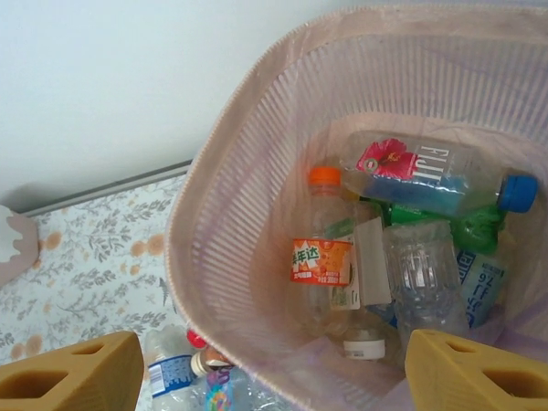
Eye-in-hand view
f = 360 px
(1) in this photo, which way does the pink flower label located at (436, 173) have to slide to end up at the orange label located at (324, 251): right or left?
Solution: Left.
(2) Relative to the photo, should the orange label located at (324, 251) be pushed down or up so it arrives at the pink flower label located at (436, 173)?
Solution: Up.
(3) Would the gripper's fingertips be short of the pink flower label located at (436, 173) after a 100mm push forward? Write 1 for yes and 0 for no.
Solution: 1
